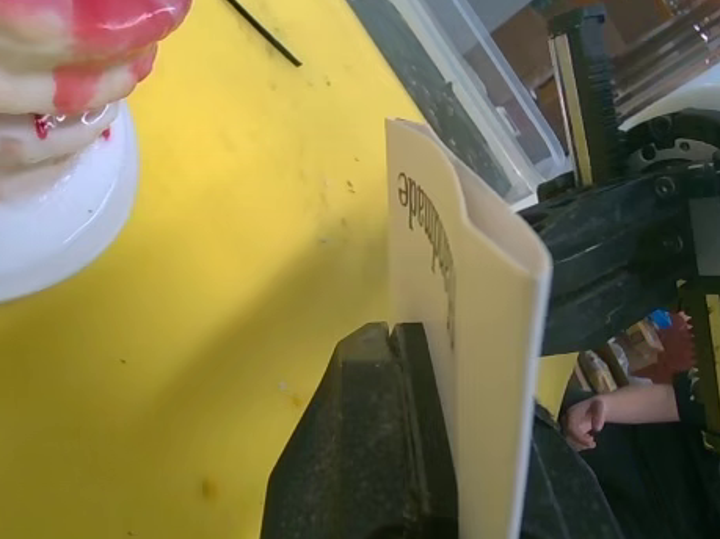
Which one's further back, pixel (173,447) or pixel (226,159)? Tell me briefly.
Pixel (226,159) is the more distant one.
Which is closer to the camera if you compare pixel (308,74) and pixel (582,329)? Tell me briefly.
Pixel (582,329) is the nearer one.
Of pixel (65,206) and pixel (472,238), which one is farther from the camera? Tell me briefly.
My answer is pixel (65,206).
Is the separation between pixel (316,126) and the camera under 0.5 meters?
Yes.
